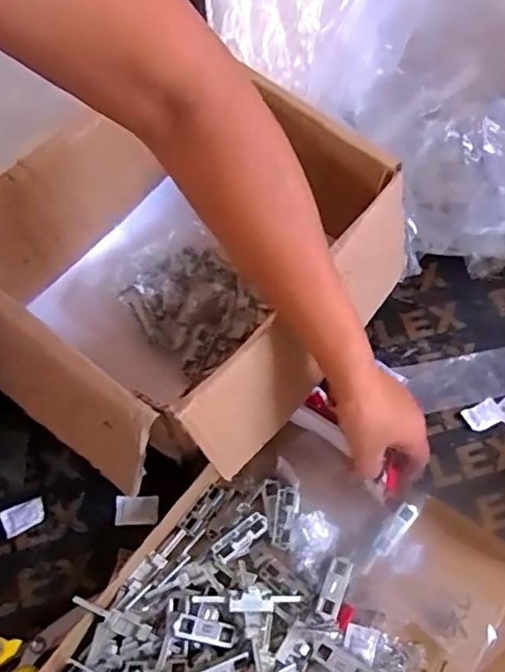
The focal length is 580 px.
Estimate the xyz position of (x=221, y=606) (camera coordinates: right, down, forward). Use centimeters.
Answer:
(-2.7, 22.9, 46.3)

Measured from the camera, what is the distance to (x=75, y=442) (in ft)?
1.610

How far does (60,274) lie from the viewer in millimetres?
587

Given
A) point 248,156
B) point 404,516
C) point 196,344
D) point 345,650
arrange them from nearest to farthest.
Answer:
point 248,156 < point 345,650 < point 404,516 < point 196,344

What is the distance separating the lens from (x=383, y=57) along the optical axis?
0.667 metres

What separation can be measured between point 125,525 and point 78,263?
265 millimetres

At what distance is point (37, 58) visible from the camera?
1.003 ft

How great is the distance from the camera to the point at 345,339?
399mm

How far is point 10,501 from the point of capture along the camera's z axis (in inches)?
21.34

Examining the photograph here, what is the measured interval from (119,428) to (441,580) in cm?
30.7

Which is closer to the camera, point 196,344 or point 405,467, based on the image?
point 405,467

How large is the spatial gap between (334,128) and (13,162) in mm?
264

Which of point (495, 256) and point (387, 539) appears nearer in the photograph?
point (387, 539)

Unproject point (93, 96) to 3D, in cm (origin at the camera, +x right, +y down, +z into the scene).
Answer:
(-8.2, -12.4, 33.8)

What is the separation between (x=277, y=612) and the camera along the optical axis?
1.521 ft

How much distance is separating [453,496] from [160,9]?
0.438 meters

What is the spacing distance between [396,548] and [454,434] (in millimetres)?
137

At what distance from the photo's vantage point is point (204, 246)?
2.037ft

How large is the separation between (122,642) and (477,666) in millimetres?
295

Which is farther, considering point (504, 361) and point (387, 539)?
point (504, 361)

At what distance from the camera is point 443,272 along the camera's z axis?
25.17 inches

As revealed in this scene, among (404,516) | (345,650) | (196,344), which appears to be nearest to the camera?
(345,650)

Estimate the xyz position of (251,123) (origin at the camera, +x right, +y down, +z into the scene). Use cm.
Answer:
(0.1, -11.8, 35.2)
